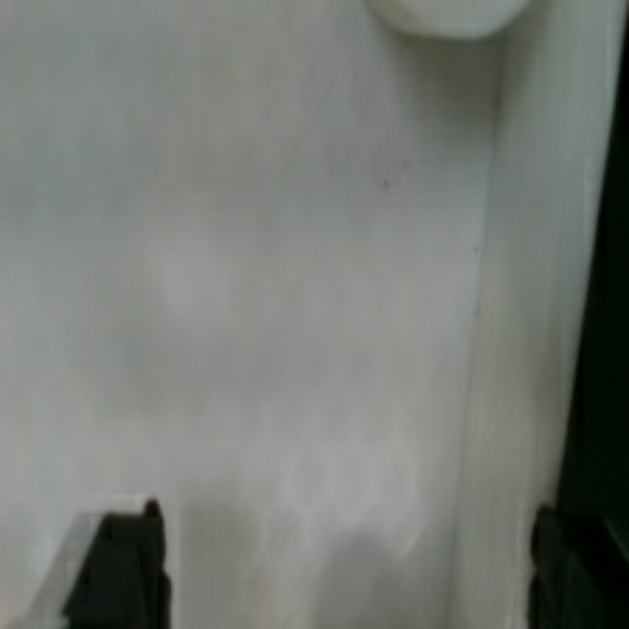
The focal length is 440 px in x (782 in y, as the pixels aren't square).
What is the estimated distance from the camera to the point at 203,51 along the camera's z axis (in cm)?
9.0

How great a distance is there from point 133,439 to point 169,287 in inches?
0.90

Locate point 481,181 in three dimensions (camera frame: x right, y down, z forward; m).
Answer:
(0.036, -0.016, 0.098)

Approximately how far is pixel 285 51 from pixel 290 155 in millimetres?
12

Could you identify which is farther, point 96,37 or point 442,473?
point 442,473

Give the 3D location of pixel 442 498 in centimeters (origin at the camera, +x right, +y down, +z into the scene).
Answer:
(3.1, 2.6, 11.1)

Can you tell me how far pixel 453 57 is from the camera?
0.306 ft

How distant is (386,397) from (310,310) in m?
0.02

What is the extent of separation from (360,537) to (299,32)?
6.9cm

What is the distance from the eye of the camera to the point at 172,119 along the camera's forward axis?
3.63 inches

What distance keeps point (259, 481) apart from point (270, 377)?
0.01m

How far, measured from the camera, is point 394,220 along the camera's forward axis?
0.10 metres

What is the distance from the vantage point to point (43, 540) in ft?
0.35

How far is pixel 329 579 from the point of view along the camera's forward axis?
0.370ft

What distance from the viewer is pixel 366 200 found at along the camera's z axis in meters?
0.10

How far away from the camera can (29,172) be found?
3.63 inches

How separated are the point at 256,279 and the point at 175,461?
0.03m

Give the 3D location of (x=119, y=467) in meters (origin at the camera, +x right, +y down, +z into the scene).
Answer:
(-0.047, 0.021, 0.104)

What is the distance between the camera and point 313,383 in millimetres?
104
